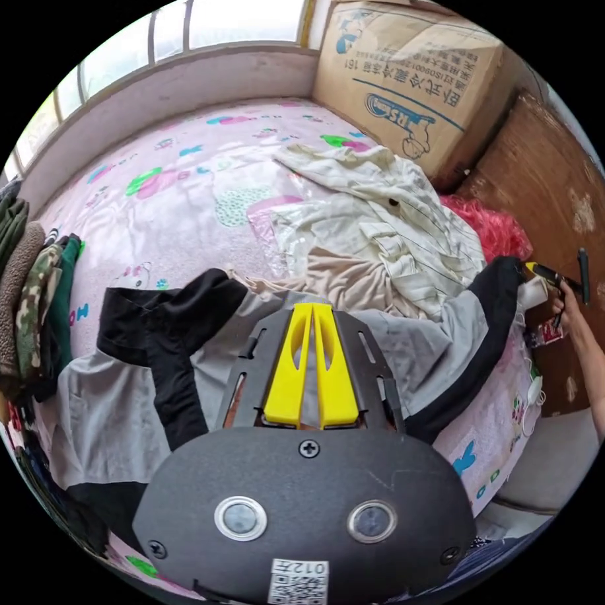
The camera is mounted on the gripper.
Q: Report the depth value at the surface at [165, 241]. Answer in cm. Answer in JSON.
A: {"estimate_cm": 30.5}
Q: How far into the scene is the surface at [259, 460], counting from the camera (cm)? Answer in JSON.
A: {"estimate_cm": 4.1}
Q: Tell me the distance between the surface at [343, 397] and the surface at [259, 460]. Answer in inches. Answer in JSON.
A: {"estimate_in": 1.5}
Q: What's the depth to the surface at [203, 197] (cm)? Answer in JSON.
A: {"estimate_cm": 35.6}
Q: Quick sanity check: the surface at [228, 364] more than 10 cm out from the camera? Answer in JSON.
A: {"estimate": true}
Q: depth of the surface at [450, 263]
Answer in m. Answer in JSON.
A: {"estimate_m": 0.324}
